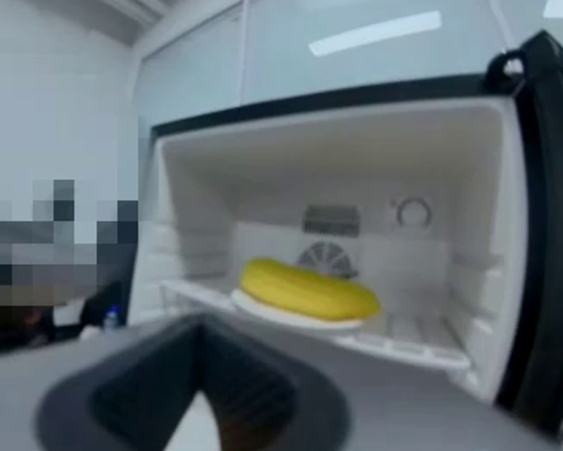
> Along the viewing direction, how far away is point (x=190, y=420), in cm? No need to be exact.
approximately 32 cm
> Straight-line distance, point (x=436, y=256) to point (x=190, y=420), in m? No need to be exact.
approximately 0.40 m
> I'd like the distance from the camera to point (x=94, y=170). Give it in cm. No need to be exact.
approximately 137 cm
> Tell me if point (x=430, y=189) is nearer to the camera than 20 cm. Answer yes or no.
no
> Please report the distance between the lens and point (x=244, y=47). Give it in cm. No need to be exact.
approximately 109 cm
